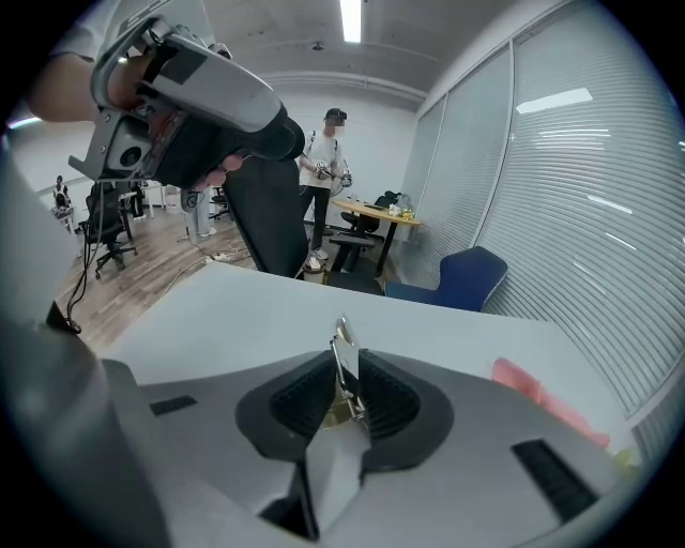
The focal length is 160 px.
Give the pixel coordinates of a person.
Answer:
[325,160]

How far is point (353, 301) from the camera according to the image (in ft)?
0.804

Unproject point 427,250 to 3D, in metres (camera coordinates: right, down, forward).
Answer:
(0.774, -0.205, 1.462)

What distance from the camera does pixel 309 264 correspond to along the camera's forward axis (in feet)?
2.007

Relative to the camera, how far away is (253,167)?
1.040 feet

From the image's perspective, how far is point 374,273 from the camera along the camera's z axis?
1.929 metres

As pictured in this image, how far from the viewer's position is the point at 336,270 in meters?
0.938

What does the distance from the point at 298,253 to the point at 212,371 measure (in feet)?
1.931

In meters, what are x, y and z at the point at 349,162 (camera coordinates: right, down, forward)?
(0.040, -1.959, 2.556)

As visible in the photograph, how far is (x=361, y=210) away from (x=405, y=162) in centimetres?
195.1

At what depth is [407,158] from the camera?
2.396 meters

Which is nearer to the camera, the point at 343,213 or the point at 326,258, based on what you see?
the point at 326,258

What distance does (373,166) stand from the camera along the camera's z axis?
8.351 feet

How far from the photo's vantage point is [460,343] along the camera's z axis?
0.199 m

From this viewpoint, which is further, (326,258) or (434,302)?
(326,258)

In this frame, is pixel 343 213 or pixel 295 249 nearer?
pixel 295 249

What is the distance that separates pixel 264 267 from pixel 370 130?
315.7 cm

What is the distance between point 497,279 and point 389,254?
2.114 meters
